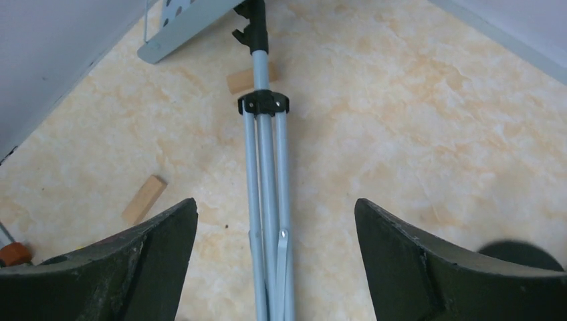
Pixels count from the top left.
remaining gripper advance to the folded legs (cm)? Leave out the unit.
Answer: 12.8
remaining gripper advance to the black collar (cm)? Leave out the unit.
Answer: 19.3
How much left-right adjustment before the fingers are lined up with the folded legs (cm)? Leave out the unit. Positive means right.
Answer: -1.4
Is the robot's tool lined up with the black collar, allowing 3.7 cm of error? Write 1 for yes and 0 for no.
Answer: 0
